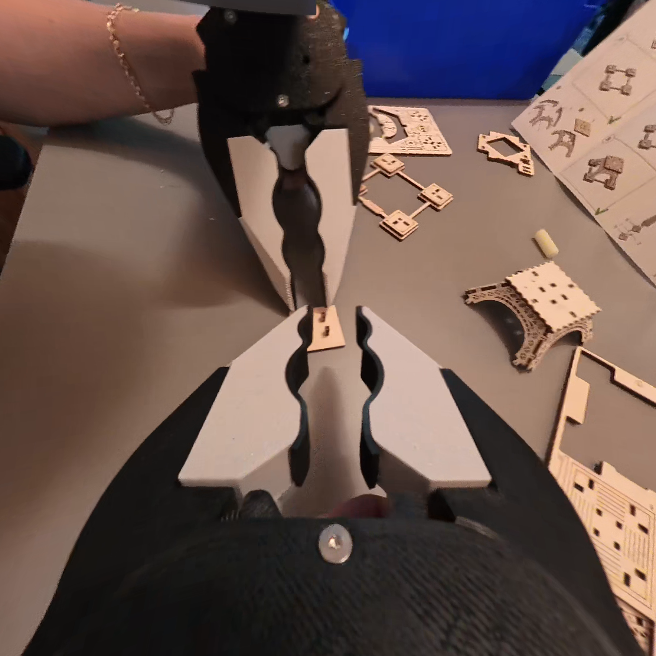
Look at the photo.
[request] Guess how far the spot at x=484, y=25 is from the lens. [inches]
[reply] Looks like 12.7in.
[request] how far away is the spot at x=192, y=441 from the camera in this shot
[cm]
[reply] Depth: 7.1cm.
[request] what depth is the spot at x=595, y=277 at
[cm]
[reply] It's about 25.6cm away.
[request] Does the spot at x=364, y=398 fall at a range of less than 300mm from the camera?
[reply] Yes.
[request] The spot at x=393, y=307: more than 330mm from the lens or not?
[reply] No.
